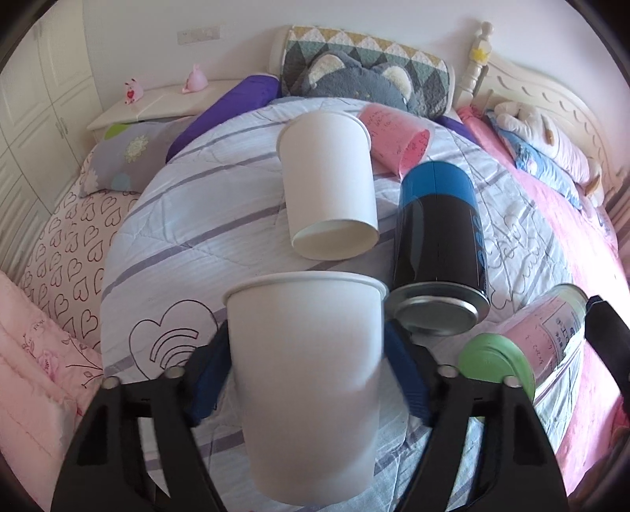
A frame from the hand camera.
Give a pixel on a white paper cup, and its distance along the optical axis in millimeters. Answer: <307, 378>, 73 millimetres
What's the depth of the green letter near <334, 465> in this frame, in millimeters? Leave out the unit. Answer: No green letter visible.
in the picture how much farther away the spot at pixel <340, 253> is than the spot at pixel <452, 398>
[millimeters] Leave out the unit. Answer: 98
